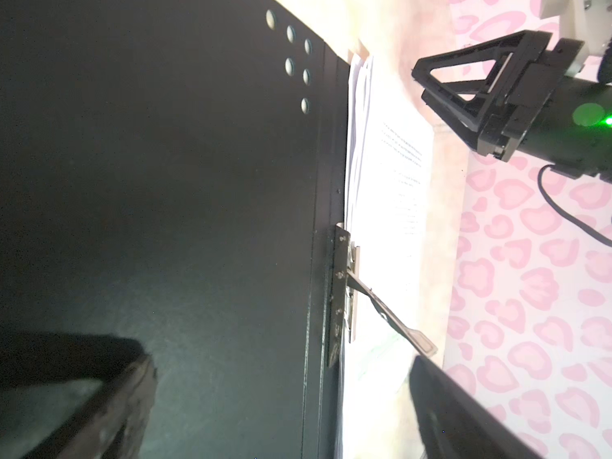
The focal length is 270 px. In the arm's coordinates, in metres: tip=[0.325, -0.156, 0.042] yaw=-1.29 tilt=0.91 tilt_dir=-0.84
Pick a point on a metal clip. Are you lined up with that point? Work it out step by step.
Metal clip: pixel (342, 293)
Going straight down, the gripper lands at: (214, 334)
Offset right in the picture ≈ 0.105 m
Offset up in the picture ≈ -0.012 m (as if seen from straight overhead; perspective puts the point's pixel above the landing spot)
Picture right, in the arm's axes = (cos(yaw), sin(yaw)) = (cos(-1.29), sin(-1.29)) = (0.277, -0.961)
Picture up, in the arm's axes = (-sin(yaw), cos(yaw)) = (0.961, 0.277)
Move = offset right × picture right + offset up × picture up = 0.105 × (0.277, -0.961) + (-0.012) × (0.961, 0.277) = (0.018, -0.104) m
New position = tip + move = (0.325, -0.156) + (0.018, -0.104) = (0.343, -0.260) m
Distance to move = √(0.018² + (-0.104)²) = 0.106 m
Lined up (within 0.02 m)? 0.106 ≥ 0.02, so no
